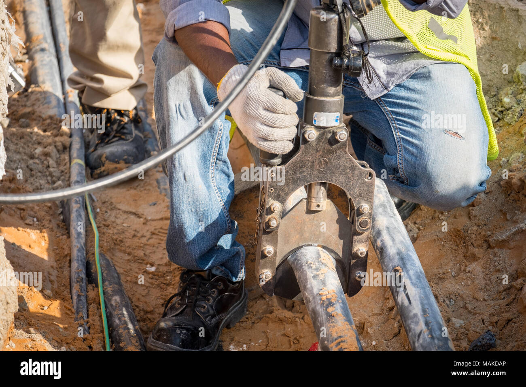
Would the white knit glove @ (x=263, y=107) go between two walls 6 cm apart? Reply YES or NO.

NO

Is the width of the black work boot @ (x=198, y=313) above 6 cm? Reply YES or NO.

YES

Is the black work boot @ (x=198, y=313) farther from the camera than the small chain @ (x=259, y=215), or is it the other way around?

the black work boot

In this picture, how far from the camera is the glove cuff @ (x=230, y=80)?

roughly 103.9 cm

